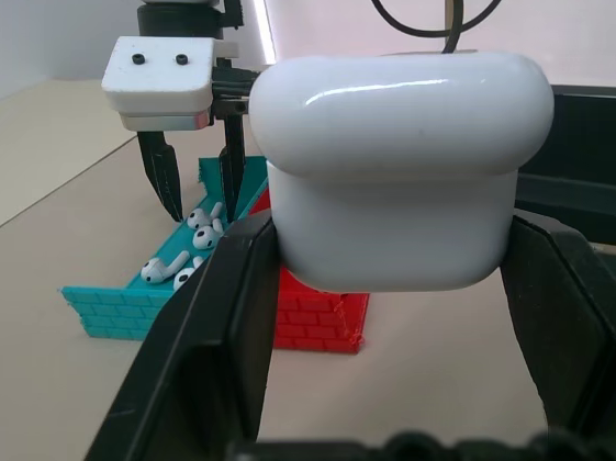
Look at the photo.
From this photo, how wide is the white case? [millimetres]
45 mm
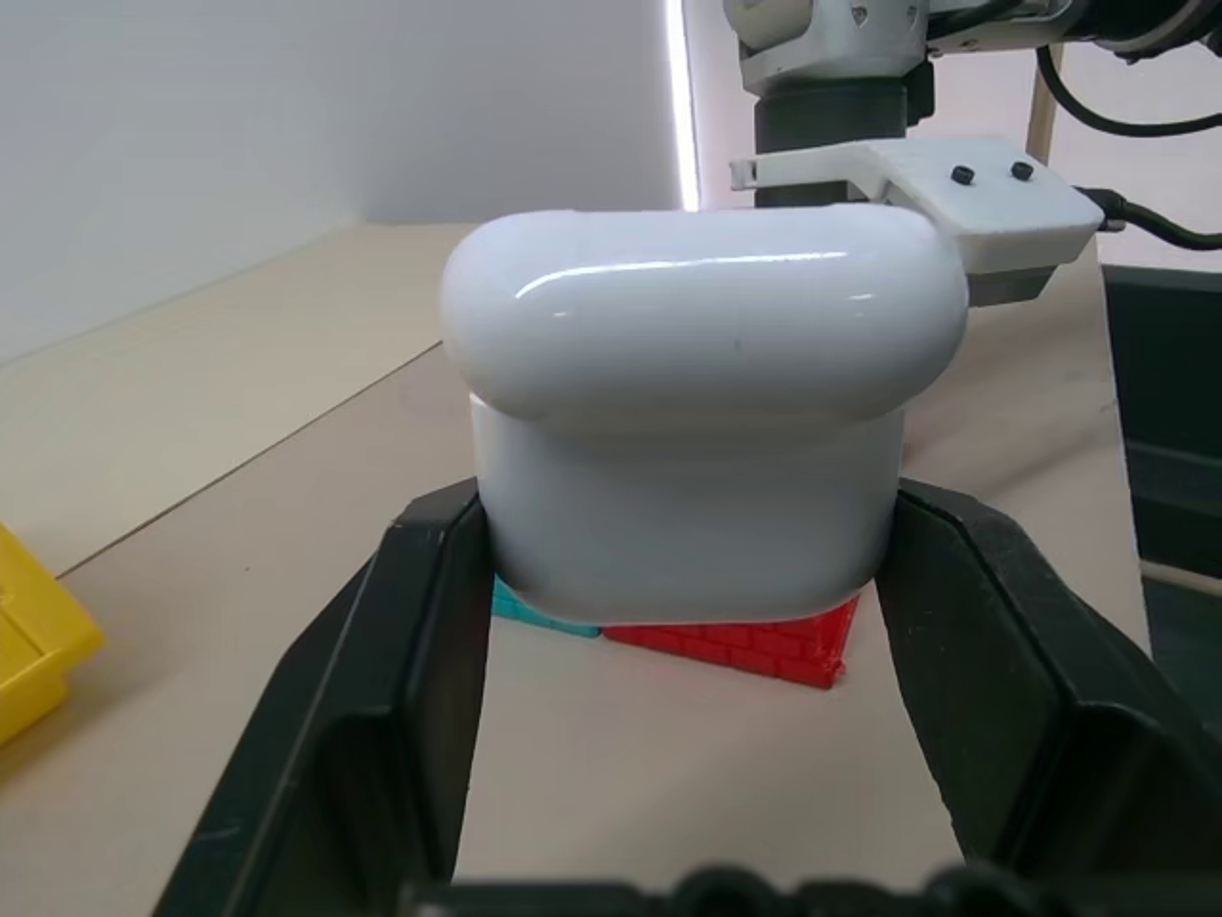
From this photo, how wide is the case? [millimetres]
47 mm
